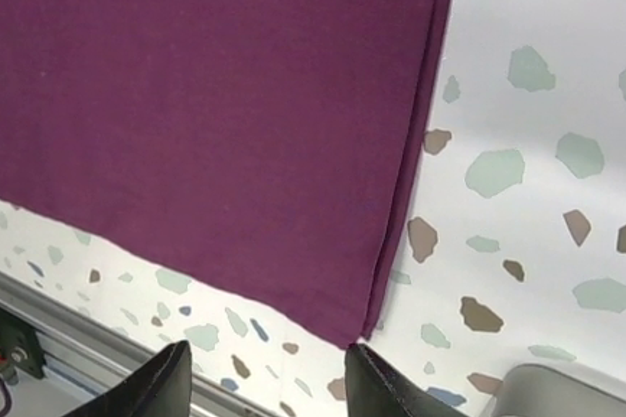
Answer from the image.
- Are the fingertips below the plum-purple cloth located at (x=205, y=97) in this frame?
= yes
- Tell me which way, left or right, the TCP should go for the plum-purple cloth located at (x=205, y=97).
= left
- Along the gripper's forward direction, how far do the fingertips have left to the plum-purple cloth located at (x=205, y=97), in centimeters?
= 12.3
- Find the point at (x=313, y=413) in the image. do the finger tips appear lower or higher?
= higher
